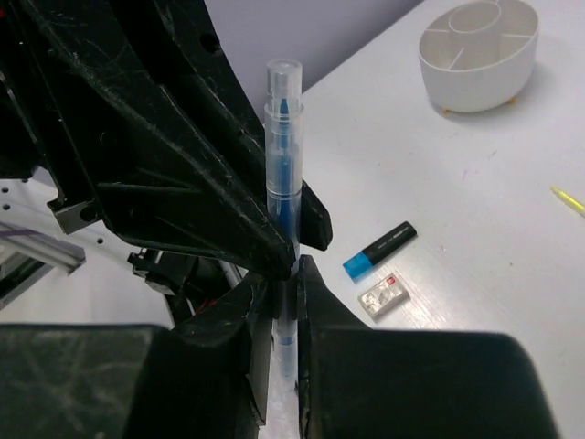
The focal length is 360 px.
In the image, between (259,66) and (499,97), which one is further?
(259,66)

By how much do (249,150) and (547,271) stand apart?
403mm

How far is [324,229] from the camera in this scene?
0.115m

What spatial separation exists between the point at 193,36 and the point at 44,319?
77.6 centimetres

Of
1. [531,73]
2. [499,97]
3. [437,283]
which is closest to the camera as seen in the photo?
[437,283]

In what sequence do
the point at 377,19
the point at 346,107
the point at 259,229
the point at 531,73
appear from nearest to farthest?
the point at 259,229 < the point at 531,73 < the point at 346,107 < the point at 377,19

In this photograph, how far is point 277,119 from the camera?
0.090 meters

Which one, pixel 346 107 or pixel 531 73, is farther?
pixel 346 107

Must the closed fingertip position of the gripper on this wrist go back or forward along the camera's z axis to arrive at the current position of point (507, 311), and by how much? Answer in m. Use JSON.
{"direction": "forward", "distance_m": 0.236}

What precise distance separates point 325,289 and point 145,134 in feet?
0.236

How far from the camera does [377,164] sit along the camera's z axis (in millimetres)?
557

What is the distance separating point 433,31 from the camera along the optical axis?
0.514 meters

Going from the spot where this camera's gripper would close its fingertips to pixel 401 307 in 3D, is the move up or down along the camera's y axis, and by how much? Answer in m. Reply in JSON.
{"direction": "down", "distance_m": 0.091}

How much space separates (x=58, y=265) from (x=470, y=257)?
2.468 feet

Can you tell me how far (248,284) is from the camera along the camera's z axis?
10.6 centimetres

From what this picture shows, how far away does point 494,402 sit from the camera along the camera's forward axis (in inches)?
1.15

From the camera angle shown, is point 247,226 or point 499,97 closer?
point 247,226

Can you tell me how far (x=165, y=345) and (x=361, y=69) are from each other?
0.731 meters

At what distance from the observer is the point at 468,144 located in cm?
50.9

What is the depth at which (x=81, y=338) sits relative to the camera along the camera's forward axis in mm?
33

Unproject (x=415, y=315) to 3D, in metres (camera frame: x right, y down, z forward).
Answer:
(0.135, 0.117, 0.421)

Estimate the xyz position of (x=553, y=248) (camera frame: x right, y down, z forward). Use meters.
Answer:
(0.283, 0.035, 0.397)

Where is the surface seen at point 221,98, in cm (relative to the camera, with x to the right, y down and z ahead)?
(-2.6, -4.0, 12.0)

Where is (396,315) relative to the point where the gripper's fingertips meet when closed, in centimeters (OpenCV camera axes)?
(12.1, 10.0, 28.1)

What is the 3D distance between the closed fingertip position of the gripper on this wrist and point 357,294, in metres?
0.335

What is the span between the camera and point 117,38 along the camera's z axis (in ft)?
0.352

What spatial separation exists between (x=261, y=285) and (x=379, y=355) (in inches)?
3.02
